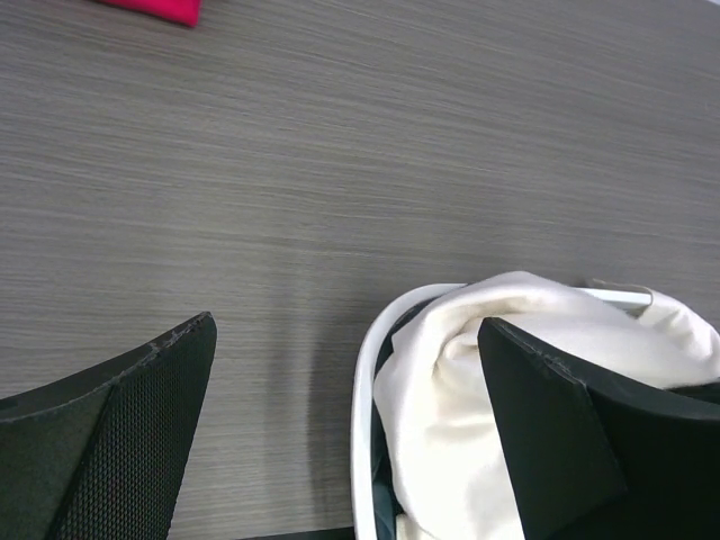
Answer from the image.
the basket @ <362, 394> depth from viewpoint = 28.3 cm
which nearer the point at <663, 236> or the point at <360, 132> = the point at <360, 132>
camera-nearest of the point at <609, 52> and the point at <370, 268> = the point at <370, 268>
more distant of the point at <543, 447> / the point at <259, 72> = the point at <259, 72>
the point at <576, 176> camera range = 50.5 cm
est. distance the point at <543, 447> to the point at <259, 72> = 39.9 cm
